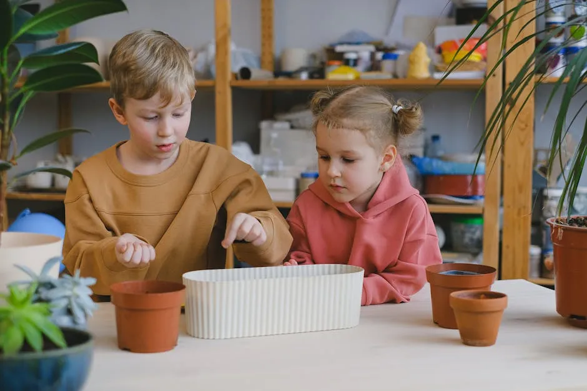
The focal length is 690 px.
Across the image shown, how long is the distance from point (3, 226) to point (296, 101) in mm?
2454

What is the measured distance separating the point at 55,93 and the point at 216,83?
1.08 meters

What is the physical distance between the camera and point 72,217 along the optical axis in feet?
4.63

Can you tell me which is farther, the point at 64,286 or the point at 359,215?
the point at 359,215

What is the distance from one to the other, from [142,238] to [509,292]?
0.71 metres

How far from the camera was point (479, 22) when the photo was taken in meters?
1.01

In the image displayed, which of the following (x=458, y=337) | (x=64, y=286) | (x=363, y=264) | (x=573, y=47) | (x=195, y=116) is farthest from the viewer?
(x=195, y=116)

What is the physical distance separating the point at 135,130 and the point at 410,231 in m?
0.59

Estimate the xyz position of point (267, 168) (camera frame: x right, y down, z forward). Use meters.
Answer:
(-0.11, -0.11, 2.92)

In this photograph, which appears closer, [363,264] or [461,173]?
[363,264]

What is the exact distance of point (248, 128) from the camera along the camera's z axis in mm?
3299

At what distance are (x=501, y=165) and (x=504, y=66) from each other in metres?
0.40

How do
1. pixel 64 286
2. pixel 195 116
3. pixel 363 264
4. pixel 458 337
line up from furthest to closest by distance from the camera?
pixel 195 116
pixel 363 264
pixel 458 337
pixel 64 286

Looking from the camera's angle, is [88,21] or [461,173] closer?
[461,173]

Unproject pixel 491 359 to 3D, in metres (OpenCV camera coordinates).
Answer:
(0.26, 0.21, 0.89)

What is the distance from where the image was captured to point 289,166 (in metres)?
2.93

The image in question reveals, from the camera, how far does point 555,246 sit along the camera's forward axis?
1.10m

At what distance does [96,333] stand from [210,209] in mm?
504

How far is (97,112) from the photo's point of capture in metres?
3.46

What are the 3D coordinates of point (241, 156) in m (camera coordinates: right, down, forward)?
(-0.22, -0.17, 2.88)

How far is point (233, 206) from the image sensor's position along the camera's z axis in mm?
1449

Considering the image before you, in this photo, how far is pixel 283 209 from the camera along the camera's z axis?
3090 millimetres

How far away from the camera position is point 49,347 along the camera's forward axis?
68cm
